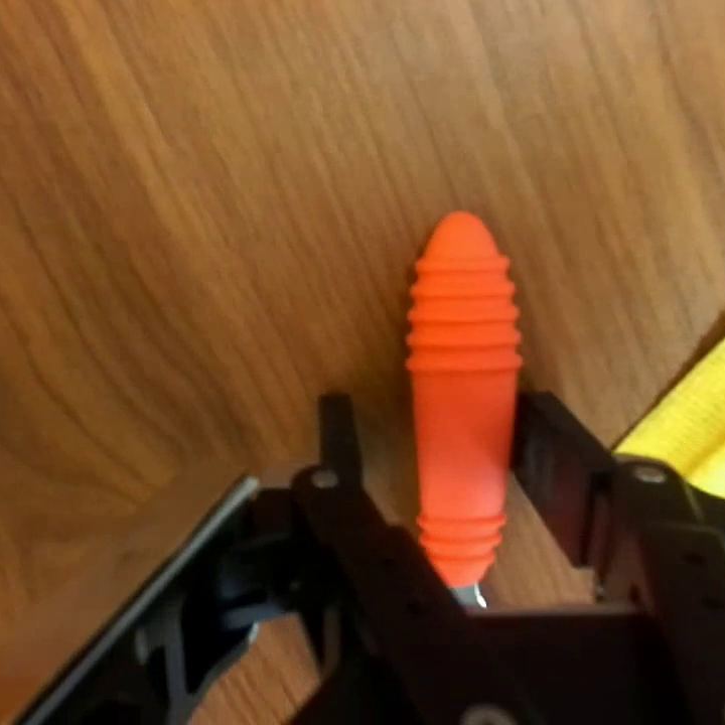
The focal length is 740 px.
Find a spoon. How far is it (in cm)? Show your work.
Position in the image: (464, 399)
Edges: (453, 214), (480, 583)
Apparent size = sqrt((480 - 453)^2 + (583 - 214)^2) = 370 px
Actual size ≈ 8.3 cm
Depth = focal length * actual size / apparent size = 740 * 8.3 / 370 = 16.6 cm
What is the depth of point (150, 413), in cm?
17.4
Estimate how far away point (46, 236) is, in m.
0.17
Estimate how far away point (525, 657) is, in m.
0.09
